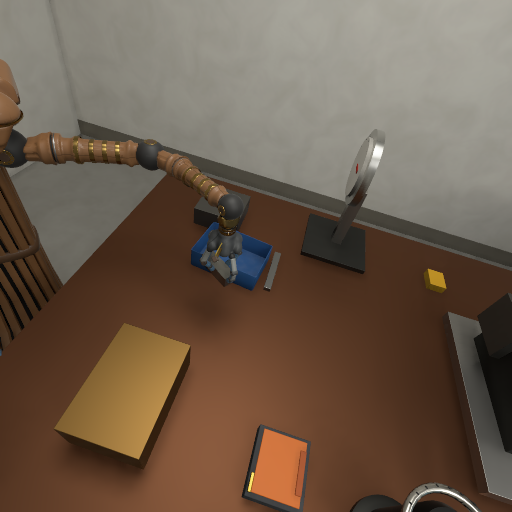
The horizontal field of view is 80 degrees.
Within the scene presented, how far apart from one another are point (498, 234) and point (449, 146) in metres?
1.237

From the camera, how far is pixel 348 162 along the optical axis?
3.195 m

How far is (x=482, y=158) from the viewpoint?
284.6cm

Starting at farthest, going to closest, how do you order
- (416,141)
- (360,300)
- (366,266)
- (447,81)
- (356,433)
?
(416,141)
(447,81)
(366,266)
(360,300)
(356,433)

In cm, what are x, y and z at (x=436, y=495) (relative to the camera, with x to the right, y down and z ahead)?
(61.7, 81.9, 104.4)

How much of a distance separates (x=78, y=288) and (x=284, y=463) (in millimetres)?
1068

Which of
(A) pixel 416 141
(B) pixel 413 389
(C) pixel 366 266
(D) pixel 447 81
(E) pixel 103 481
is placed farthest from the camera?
(A) pixel 416 141

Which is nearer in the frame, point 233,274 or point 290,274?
point 233,274

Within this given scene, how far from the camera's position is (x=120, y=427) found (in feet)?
2.817

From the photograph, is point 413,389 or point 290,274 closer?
point 413,389

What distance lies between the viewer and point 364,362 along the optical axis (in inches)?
52.60

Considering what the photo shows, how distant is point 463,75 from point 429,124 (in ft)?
1.360

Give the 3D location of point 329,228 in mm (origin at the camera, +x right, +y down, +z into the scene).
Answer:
(445, -166, 1847)

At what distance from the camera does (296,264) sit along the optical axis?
1663 mm

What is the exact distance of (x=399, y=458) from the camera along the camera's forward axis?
110.1 cm

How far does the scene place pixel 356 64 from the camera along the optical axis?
2.598 meters

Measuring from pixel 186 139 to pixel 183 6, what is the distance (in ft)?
3.935

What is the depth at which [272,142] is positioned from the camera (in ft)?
10.683

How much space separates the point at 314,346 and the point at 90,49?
3586 millimetres

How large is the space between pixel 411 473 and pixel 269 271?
38.10 inches

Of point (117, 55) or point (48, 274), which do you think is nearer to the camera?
point (48, 274)

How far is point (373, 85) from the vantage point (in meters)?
2.671

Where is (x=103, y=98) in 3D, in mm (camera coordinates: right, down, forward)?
(-1702, -1758, 3406)
